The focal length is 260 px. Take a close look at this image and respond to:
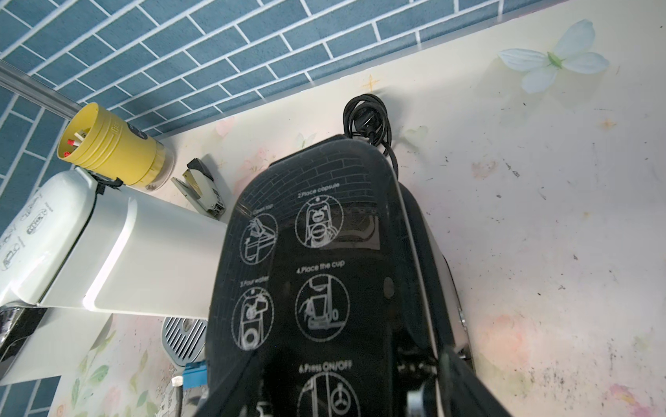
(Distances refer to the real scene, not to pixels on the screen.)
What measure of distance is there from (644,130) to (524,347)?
0.251m

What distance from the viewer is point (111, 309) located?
0.262 m

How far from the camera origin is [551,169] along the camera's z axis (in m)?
0.296

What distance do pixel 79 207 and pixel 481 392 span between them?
1.026 feet

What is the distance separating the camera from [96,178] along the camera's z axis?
0.879 feet

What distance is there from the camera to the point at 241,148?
0.540 m

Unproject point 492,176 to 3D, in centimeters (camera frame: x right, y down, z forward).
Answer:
(19.7, -3.7, 32.0)

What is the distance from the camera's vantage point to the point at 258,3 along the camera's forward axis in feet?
1.404

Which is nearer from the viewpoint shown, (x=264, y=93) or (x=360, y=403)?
(x=360, y=403)

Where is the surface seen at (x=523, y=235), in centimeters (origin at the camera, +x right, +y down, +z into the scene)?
(21.1, 2.8, 28.6)

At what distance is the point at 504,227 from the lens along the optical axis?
296 millimetres

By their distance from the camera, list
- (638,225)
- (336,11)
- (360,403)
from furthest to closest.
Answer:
(336,11)
(638,225)
(360,403)

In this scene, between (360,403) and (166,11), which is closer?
(360,403)

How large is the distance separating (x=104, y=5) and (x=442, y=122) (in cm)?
56.7

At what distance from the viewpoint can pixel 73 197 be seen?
241 mm

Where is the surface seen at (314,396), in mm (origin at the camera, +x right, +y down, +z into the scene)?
(-6, 56, 84)

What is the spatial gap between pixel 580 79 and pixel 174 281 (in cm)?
53.2

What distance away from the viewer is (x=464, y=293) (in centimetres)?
29.1

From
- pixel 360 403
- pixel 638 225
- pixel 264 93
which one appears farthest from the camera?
pixel 264 93

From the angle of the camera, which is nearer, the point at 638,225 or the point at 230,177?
the point at 638,225

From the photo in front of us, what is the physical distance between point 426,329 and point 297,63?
537 millimetres

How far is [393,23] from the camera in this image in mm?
438

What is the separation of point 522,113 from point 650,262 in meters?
0.193
